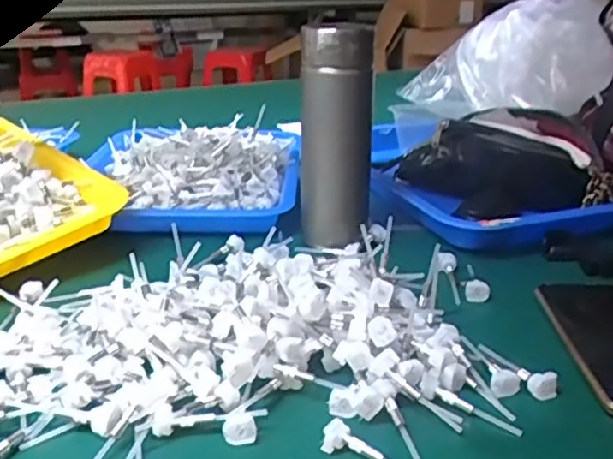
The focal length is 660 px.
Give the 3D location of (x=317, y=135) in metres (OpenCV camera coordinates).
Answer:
(0.010, -0.086, 0.604)

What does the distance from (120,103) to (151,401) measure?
0.614 m

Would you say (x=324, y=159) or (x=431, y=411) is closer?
(x=431, y=411)

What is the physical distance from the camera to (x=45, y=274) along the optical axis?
590 millimetres

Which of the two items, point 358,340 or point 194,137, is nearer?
point 358,340

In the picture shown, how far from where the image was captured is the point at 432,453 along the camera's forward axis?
1.242 ft

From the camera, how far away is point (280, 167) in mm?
769

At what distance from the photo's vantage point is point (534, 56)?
862 mm

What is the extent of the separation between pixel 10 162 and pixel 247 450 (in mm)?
397

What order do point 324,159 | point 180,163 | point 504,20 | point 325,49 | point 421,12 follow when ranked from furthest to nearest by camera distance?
point 421,12 > point 504,20 > point 180,163 > point 324,159 > point 325,49

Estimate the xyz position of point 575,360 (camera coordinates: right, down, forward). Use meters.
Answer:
(0.183, 0.089, 0.445)

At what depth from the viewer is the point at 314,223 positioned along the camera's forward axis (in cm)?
63.1

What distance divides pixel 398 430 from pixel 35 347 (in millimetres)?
246

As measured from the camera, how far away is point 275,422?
0.403 meters

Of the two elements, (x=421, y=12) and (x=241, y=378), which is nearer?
(x=241, y=378)

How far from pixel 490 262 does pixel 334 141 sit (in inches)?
7.05

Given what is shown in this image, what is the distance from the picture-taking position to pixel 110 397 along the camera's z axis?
1.313 feet

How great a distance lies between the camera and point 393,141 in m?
0.889

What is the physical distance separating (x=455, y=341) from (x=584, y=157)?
0.303 meters

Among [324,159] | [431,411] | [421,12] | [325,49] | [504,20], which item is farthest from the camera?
[421,12]

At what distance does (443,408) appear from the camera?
1.341 feet

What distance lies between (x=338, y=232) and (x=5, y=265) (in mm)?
294

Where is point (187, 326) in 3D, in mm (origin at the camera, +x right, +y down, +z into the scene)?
(-80, 65, 441)
